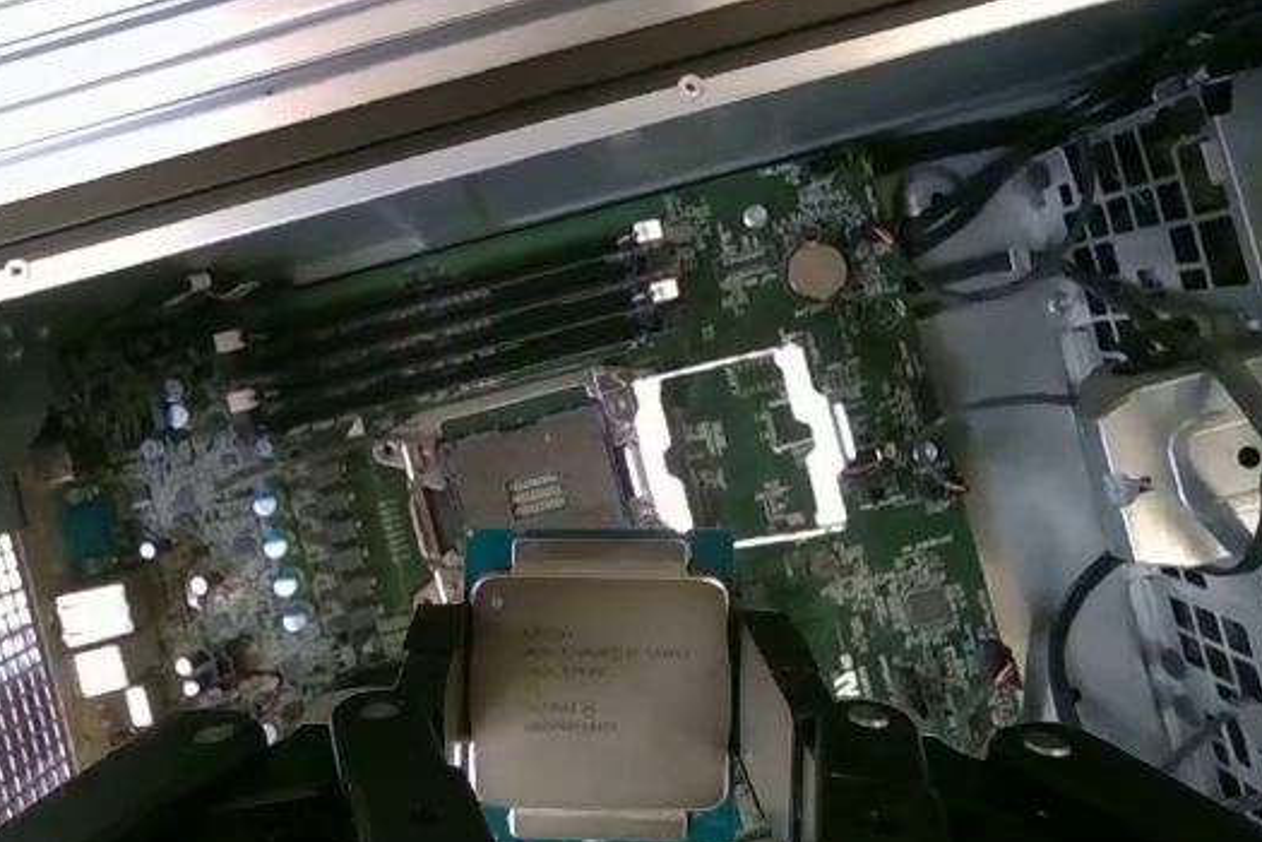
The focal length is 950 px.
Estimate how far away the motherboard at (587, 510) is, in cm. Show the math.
True size ~ 27.7 cm
Endpoints: (160, 592), (935, 444)
Apparent size = sqrt((935 - 160)**2 + (592 - 444)**2) = 789 px
Distance = focal length * true size / apparent size = 950 * 27.7 / 789 = 33.4 cm
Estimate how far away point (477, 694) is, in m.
0.156
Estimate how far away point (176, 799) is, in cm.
9.4
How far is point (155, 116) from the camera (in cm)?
36.6
